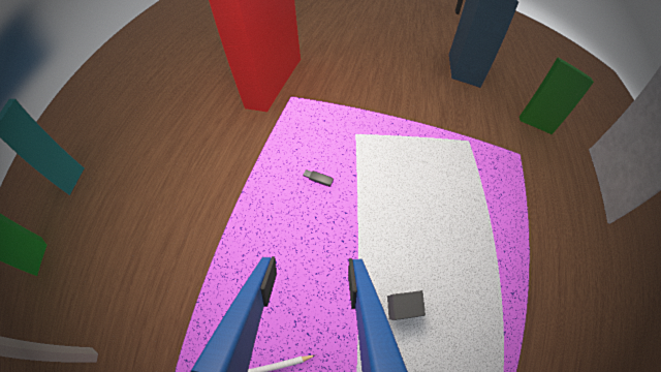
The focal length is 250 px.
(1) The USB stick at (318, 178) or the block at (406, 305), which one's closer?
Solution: block
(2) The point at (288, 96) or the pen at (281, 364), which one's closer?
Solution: pen at (281, 364)
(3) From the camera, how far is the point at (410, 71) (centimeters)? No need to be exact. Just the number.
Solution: 155
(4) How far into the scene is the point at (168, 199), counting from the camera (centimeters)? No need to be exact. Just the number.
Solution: 111
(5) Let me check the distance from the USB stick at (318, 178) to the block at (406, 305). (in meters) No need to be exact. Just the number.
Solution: 0.23
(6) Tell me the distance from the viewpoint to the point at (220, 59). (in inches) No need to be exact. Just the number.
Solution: 67
